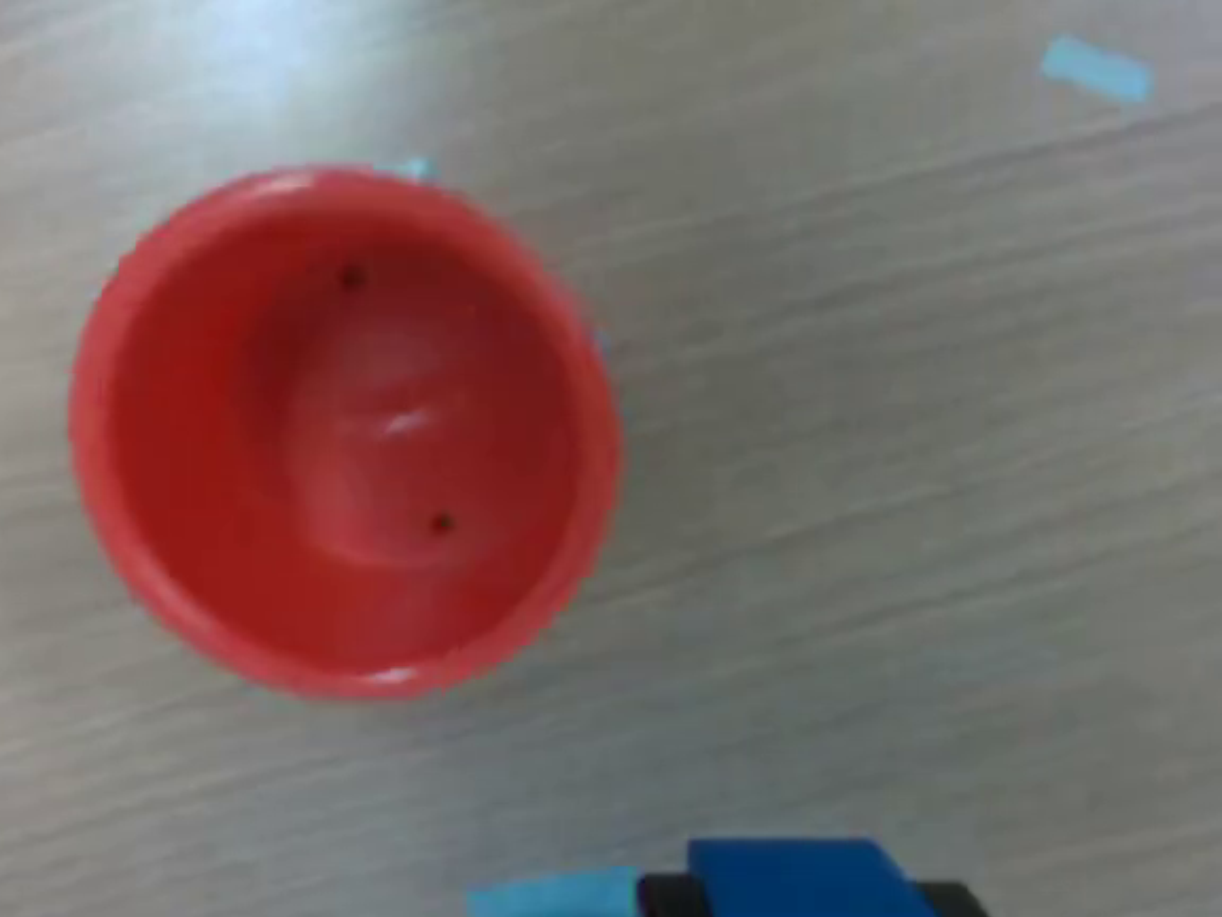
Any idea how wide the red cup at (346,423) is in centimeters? 9.3
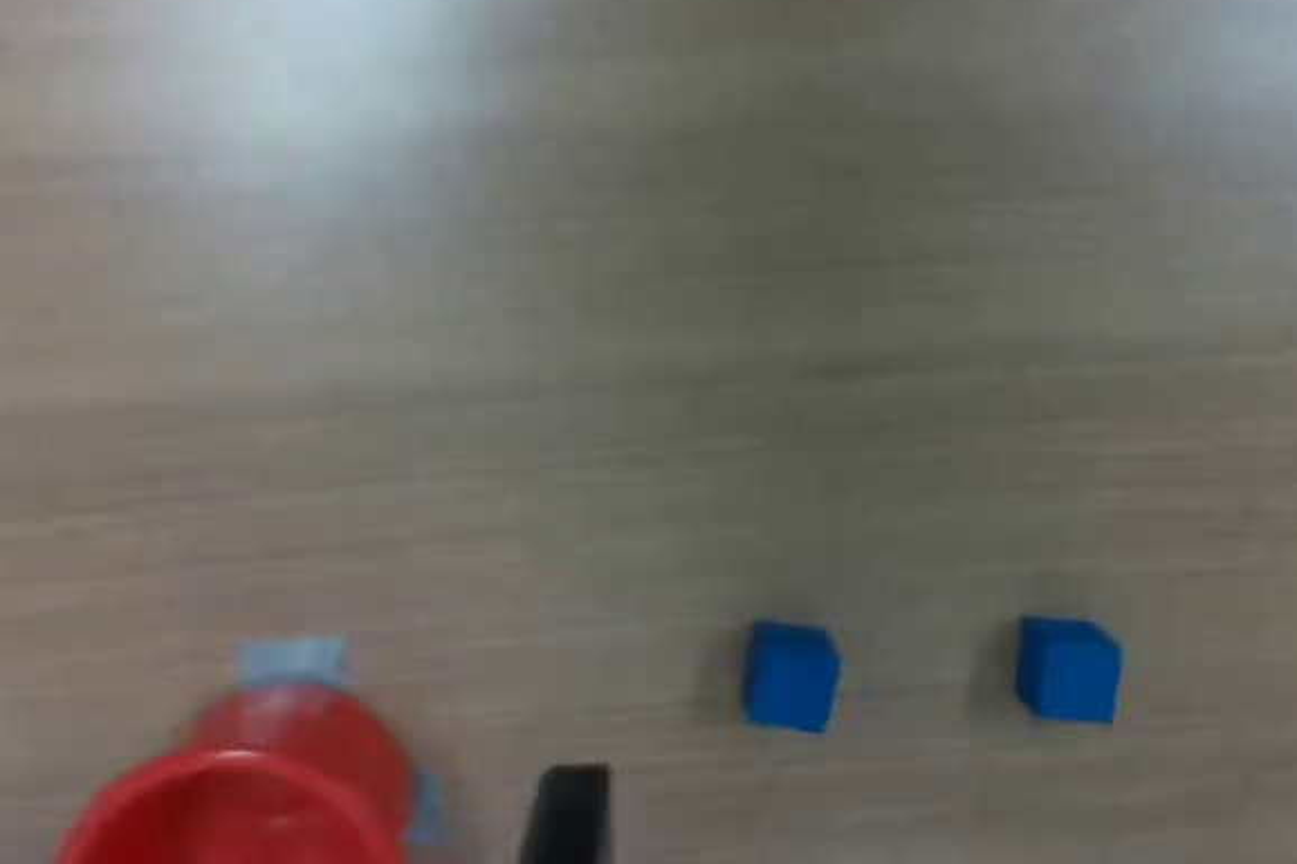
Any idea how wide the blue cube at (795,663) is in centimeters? 2.9
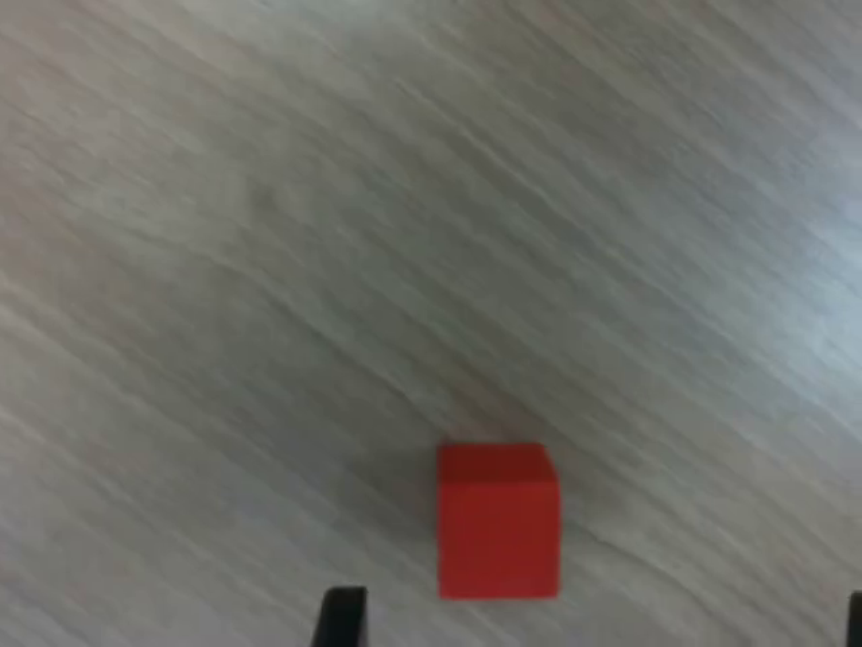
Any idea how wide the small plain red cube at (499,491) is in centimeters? 2.5
